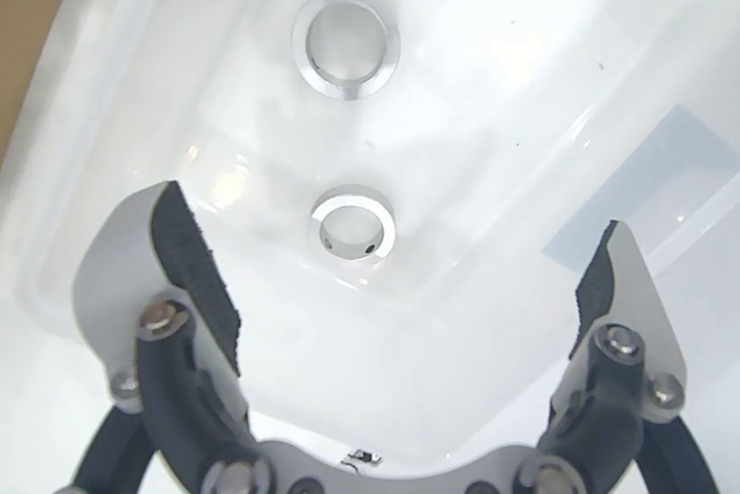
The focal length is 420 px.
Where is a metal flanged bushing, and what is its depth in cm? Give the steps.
Pixel: (370, 243)
Edge pixels: (309, 223), (395, 223)
Size in pixels = 395 - 309 = 86 px
Actual size ≈ 4.7 cm
Depth = focal length × actual size / size in pixels = 420 × 4.7 / 86 = 23.0 cm
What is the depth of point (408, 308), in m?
0.271
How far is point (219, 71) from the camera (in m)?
0.202
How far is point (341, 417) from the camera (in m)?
0.285
